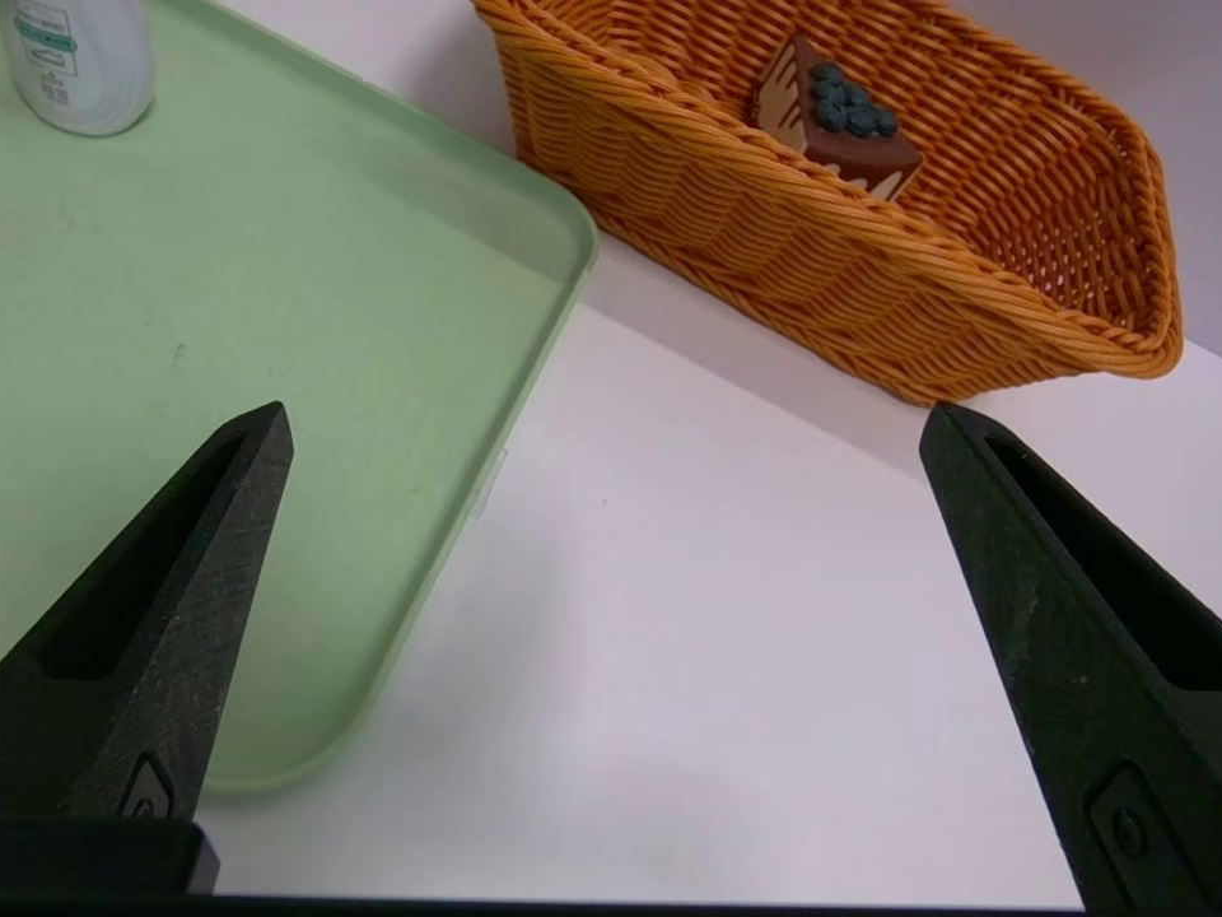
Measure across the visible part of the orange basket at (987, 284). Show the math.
Real span ≈ 25.1 cm
Edges: (584, 201), (1165, 201)
Span in the image = 1165 − 584 = 581 px
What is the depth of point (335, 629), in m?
0.238
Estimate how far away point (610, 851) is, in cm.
23.1
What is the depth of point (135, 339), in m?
0.265
